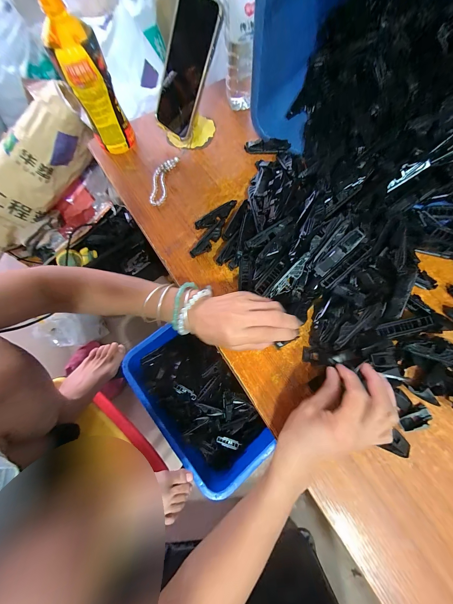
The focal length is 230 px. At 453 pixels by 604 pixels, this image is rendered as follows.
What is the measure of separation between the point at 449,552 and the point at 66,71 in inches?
29.63

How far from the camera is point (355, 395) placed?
0.226 m

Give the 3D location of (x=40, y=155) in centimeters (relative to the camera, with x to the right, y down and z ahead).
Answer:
(-46.3, -36.3, 57.4)

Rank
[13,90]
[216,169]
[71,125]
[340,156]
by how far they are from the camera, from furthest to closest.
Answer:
[13,90] > [71,125] > [216,169] > [340,156]

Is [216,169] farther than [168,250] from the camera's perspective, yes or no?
Yes

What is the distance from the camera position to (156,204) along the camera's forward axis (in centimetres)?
40.6

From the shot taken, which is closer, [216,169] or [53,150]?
[216,169]

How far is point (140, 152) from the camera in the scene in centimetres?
44.4

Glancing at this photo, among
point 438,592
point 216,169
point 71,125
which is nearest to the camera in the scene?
point 438,592

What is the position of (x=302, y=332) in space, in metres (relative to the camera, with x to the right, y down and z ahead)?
(0.109, 0.043, 0.330)

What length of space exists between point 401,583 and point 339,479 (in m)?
0.105

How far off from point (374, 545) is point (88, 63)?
27.43 inches

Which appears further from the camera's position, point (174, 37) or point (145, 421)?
point (145, 421)

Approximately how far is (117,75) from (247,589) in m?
1.078

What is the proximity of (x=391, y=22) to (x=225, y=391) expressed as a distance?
82.8 centimetres

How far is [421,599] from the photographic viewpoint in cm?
23.5

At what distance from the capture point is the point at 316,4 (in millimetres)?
381

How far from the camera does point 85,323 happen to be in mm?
908

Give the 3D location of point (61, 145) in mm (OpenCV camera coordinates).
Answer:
(-409, -386, 571)

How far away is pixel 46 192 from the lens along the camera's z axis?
645mm

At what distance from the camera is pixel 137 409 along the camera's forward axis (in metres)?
0.851

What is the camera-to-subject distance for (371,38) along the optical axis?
0.408 meters

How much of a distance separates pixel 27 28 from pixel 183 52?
72.8cm
